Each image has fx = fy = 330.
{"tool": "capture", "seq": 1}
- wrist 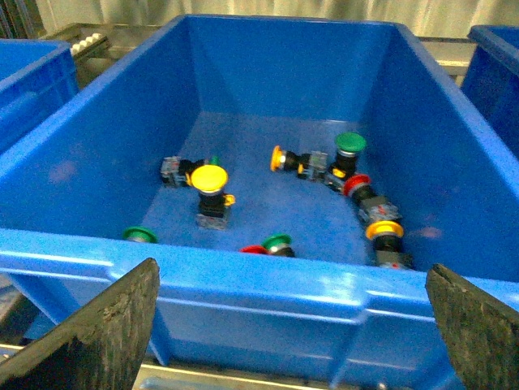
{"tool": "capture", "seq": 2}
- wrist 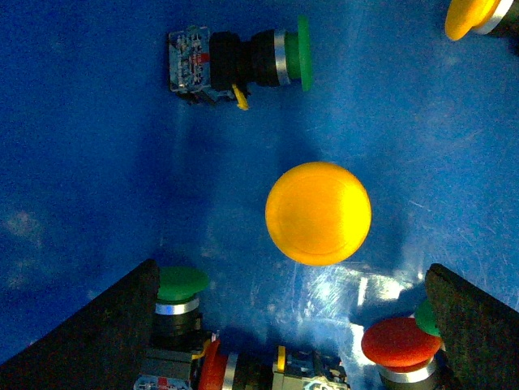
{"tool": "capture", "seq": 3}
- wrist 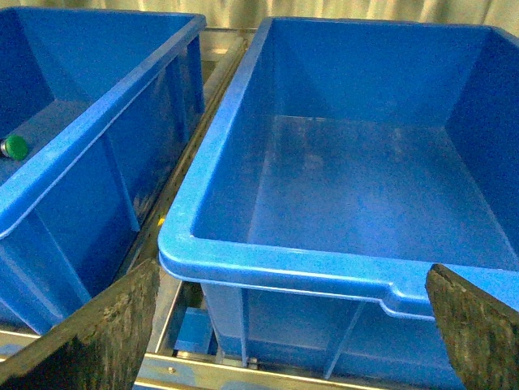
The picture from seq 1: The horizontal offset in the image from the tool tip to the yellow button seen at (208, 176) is 2.5 inches to the left.
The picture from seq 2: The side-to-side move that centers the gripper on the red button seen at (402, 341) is 2.5 inches to the right.
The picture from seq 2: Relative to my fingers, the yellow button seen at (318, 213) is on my right.
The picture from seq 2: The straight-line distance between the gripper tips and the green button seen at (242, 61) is 4.5 inches.
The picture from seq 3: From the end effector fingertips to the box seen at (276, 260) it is 2.0 inches.
